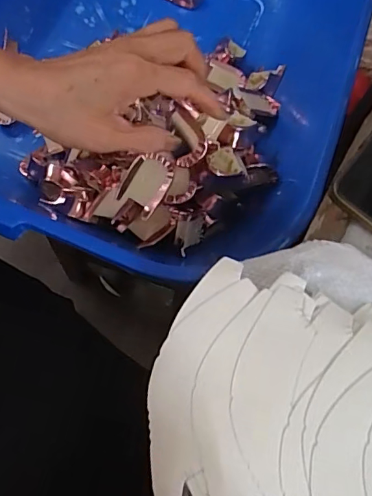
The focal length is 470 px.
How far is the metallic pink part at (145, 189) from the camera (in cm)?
41.4
